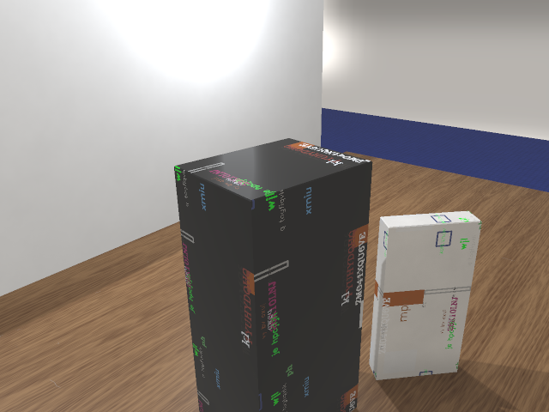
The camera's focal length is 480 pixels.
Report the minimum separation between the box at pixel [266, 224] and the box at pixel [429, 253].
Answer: 0.043 m
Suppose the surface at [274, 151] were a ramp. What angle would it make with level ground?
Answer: 0°
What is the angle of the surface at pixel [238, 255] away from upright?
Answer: 0°
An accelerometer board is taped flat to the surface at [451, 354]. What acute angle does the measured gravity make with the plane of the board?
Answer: 0°
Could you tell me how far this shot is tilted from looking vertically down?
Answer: 67°
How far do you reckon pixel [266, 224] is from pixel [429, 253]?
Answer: 0.201 m
